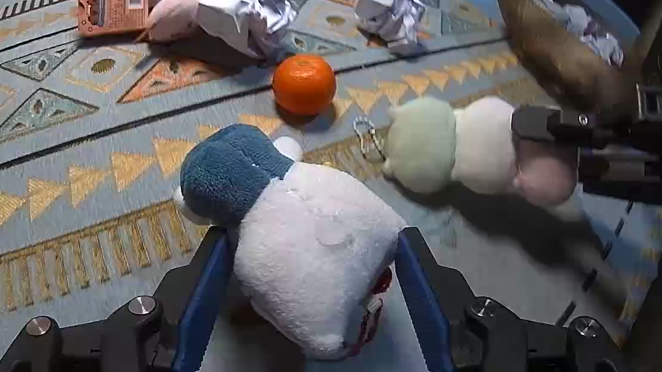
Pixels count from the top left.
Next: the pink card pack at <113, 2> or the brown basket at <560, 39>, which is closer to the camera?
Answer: That's the pink card pack.
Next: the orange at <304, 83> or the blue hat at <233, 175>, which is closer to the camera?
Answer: That's the blue hat.
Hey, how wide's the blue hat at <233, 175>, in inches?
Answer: 1.4 inches or so.
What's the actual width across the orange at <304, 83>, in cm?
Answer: The orange at <304, 83>: about 3.9 centimeters.
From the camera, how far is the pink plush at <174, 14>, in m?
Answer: The depth is 0.223 meters.
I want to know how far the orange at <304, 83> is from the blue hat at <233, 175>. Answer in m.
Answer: It comes to 0.109 meters.
